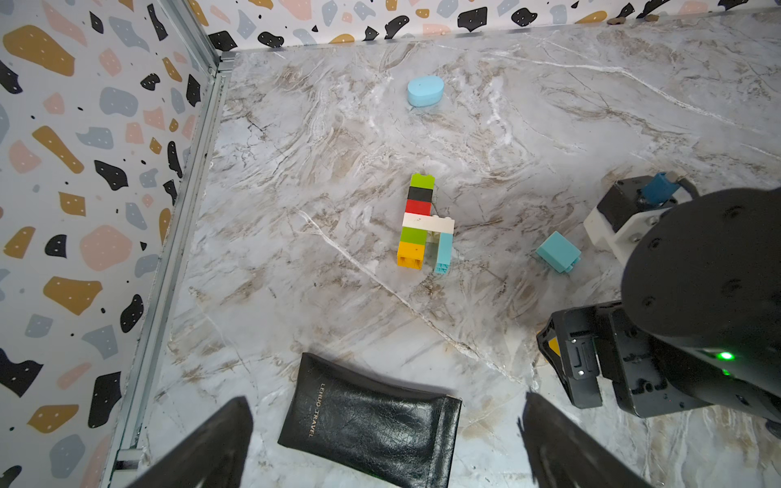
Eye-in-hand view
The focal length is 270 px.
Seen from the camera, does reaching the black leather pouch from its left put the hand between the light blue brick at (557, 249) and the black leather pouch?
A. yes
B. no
B.
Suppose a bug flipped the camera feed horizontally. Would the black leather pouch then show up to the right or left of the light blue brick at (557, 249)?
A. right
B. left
A.
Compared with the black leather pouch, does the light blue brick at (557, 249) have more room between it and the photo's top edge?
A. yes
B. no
B.
